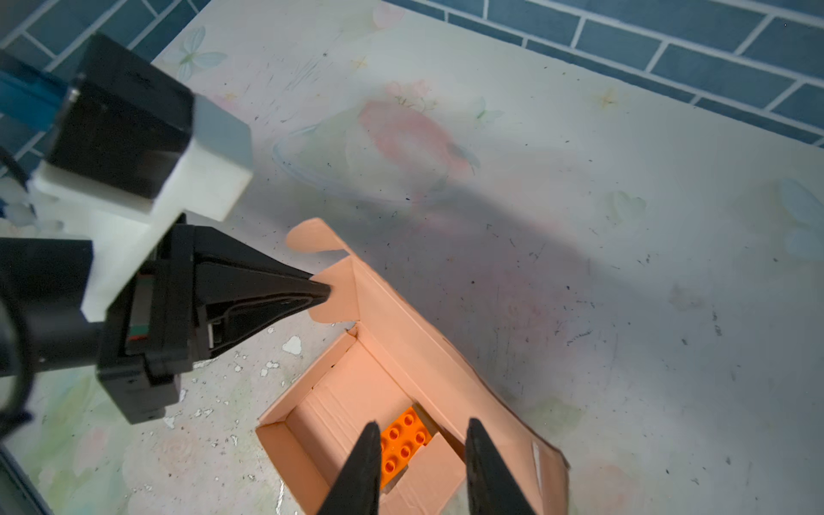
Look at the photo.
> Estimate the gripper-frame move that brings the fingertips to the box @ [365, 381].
Left 0.050 m / down 0.132 m / forward 0.147 m.
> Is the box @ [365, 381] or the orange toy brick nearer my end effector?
The orange toy brick.
